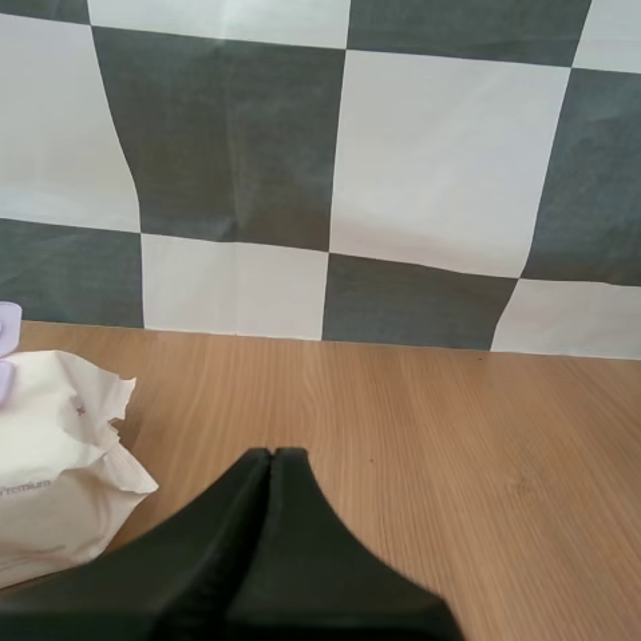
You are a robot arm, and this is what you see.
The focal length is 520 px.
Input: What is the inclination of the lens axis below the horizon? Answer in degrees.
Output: 27
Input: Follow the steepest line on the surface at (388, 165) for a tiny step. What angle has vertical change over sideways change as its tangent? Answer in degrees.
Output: 82
